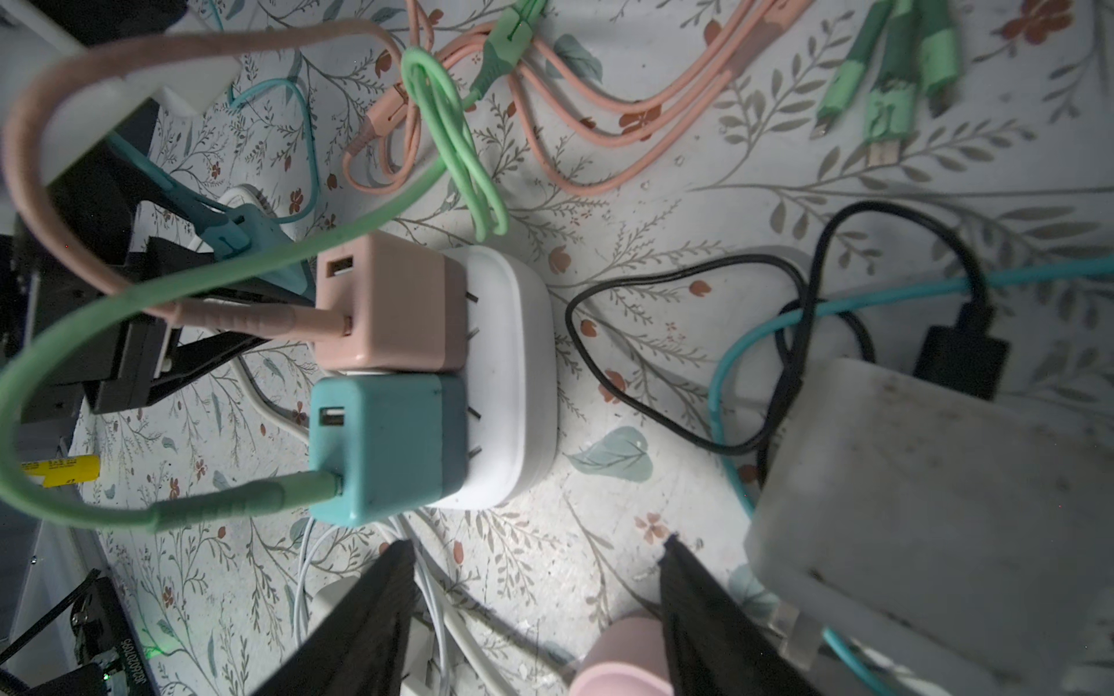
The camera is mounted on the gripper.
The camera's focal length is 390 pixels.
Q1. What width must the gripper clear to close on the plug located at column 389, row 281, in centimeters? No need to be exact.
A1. 5

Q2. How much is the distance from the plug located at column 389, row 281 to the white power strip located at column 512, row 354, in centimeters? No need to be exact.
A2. 5

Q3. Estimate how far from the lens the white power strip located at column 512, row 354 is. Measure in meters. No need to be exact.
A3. 0.14

